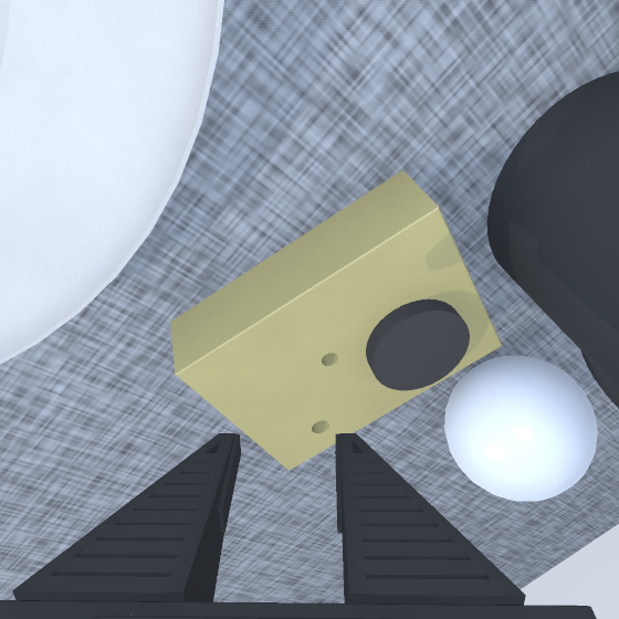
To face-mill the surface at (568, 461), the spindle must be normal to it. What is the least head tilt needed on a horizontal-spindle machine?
67 degrees.
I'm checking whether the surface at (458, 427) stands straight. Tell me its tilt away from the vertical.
1 degree.
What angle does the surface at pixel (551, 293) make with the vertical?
1 degree.
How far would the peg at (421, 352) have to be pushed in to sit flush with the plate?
0.7cm.
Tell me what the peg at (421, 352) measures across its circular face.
3.9cm.
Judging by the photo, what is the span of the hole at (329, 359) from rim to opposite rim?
0.6cm.
